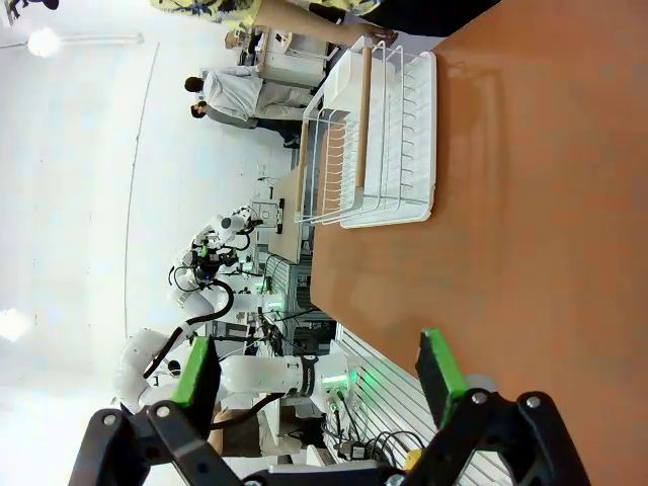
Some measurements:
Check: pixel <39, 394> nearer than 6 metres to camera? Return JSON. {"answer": true}
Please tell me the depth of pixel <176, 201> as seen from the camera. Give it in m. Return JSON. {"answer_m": 3.65}
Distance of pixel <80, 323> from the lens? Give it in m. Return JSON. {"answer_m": 3.28}
